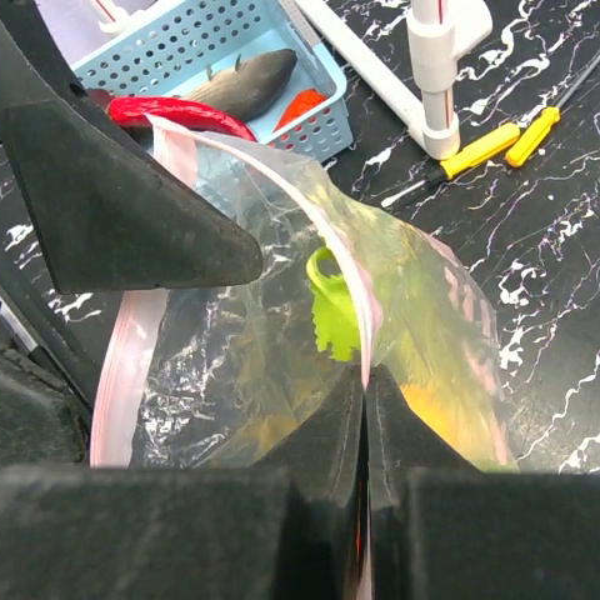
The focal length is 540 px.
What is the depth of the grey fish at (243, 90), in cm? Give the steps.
Real size ≈ 5.5 cm
Endpoints: (235, 65), (253, 118)
Apparent size = √((253 − 235)² + (118 − 65)²) = 56 px
Depth = focal length × real size / apparent size = 540 × 5.5 / 56 = 53.0 cm
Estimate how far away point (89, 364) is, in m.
0.538
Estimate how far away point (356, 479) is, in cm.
8.0
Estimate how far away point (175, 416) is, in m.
0.194
